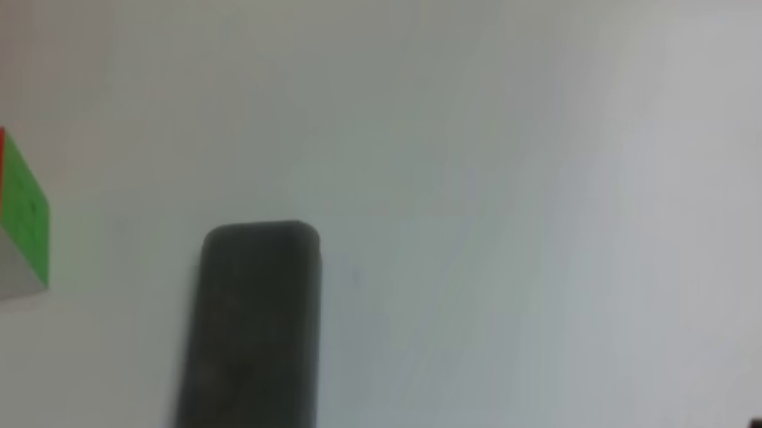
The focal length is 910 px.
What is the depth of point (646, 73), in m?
0.431
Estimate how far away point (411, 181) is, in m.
0.403
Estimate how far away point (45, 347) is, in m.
0.365
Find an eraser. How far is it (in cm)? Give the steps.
Location: (250, 342)
Edge pixels: (188, 341), (319, 346)
Apparent size = sqrt((319 - 188)^2 + (346 - 341)^2) = 131 px
True size: about 5.0 cm
Distance = focal length * true size / apparent size = 910 * 5.0 / 131 = 34.7 cm
